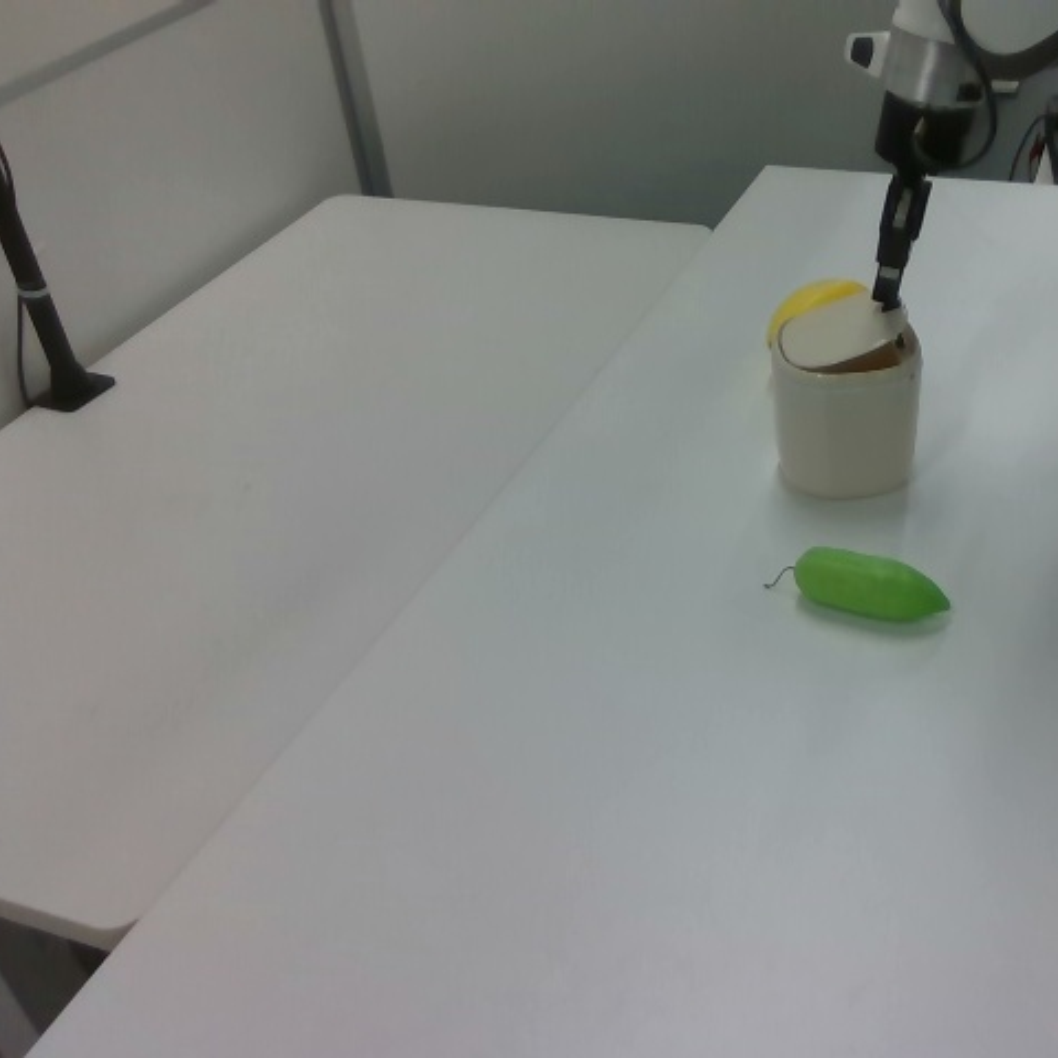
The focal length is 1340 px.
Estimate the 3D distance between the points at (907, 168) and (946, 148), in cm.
3.5
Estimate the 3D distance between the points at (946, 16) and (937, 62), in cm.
3.4
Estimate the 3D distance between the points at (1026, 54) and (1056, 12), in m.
0.034
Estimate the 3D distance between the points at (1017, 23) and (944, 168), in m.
0.195
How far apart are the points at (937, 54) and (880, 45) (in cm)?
6.4
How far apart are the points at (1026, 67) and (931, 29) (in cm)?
12.8
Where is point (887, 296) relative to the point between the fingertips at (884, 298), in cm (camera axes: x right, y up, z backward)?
0.0, -0.1, 1.5
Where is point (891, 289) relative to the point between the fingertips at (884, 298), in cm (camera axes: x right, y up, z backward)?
0.3, 0.4, 2.0
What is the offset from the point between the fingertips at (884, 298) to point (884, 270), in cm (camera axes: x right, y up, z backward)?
-0.4, 2.0, 2.8
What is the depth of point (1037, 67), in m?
0.934
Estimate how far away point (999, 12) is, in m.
0.915
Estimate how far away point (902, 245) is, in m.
1.121
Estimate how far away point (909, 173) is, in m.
1.101
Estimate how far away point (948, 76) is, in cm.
105.0
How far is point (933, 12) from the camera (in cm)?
103.2
